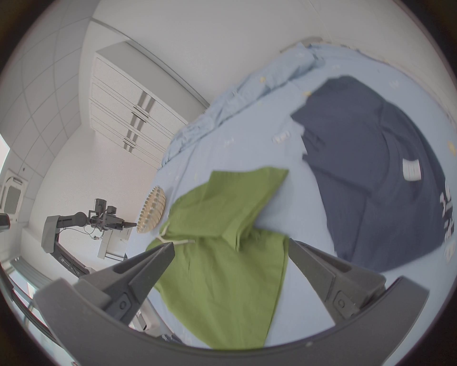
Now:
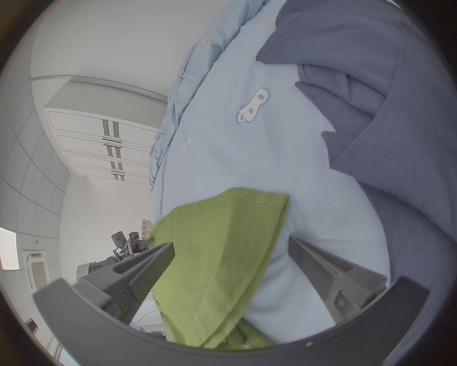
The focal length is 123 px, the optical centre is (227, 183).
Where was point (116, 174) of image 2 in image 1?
[127, 144]
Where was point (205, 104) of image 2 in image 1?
[251, 123]
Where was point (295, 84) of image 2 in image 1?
[301, 135]
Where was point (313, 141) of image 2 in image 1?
[299, 154]
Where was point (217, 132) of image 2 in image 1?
[258, 142]
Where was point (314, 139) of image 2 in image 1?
[300, 153]
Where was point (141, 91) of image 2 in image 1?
[184, 83]
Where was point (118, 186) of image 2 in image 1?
[122, 155]
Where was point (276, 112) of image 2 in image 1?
[290, 142]
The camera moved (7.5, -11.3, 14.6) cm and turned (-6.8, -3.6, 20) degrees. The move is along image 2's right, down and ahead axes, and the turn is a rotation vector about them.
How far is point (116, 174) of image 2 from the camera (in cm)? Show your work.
Match in image 1: (127, 144)
Lens distortion: too large to triangulate
Depth ≈ 165.9 cm
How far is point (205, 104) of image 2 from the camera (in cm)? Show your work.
Match in image 1: (251, 123)
Lens distortion: too large to triangulate
Depth ≈ 25.3 cm
